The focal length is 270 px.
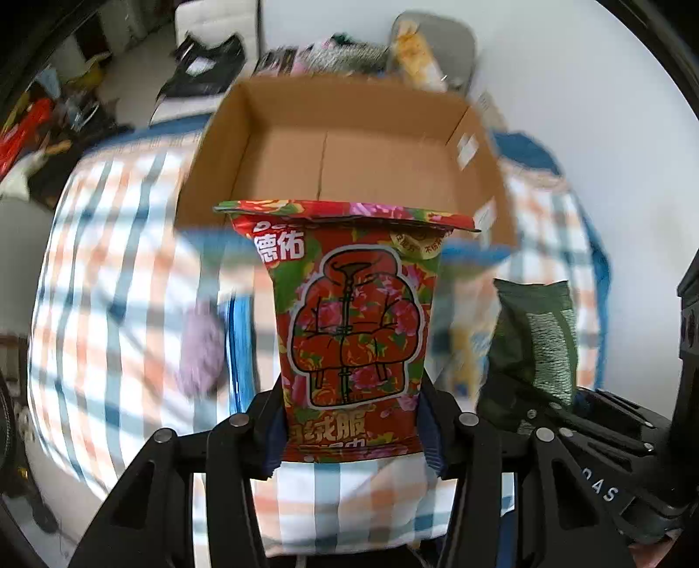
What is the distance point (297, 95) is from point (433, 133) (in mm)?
185

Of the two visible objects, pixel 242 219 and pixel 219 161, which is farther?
pixel 219 161

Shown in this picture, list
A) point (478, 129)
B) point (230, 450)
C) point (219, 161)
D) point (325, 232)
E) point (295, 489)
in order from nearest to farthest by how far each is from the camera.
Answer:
point (230, 450) < point (325, 232) < point (295, 489) < point (219, 161) < point (478, 129)

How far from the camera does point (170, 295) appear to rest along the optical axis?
7.27 inches

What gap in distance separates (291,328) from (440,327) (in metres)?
0.16

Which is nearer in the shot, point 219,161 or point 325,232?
point 325,232

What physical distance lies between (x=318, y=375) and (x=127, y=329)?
19.9 centimetres

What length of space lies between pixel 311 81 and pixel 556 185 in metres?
0.36

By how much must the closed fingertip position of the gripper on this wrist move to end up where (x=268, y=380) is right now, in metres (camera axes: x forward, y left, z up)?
(0.052, 0.060, -0.027)

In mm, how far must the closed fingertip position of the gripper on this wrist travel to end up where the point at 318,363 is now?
45

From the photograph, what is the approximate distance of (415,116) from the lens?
11.16 inches

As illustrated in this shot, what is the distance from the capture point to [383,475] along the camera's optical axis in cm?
17.6

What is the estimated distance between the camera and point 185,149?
221 mm

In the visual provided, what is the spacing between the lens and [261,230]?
0.08 m

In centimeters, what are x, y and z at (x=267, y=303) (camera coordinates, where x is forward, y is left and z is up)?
(19.6, 6.2, -0.6)

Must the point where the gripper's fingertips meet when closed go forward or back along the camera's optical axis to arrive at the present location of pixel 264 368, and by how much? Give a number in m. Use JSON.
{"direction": "forward", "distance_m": 0.054}

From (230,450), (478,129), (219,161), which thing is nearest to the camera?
(230,450)

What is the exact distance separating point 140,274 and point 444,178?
33.1 cm

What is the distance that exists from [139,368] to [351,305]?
0.20m

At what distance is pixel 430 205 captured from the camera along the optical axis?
26.0 centimetres

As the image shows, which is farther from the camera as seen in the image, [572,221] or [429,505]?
[572,221]

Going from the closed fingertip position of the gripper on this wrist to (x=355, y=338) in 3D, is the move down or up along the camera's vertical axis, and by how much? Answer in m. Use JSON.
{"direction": "up", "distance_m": 0.020}

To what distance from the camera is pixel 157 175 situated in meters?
0.21

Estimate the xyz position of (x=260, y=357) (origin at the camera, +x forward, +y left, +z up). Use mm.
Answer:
(186, 66, -45)

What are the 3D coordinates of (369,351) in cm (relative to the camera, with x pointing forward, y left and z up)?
(8.9, -0.7, -1.9)

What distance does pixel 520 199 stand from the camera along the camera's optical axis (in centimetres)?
26.2

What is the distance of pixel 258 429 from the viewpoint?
7.5 centimetres
